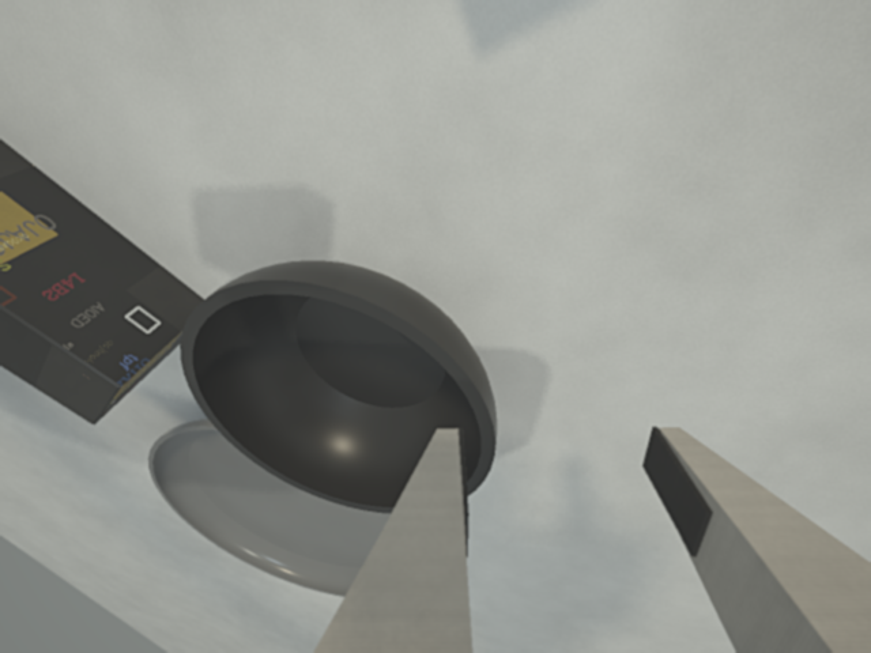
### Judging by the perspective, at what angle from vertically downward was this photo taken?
41°.

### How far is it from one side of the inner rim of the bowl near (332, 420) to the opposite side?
10.8 cm.

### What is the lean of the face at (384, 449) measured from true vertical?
36°.

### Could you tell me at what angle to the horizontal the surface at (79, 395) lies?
0°.

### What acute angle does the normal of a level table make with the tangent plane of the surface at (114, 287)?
0°.

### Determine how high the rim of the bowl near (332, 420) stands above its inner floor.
3.7 cm.

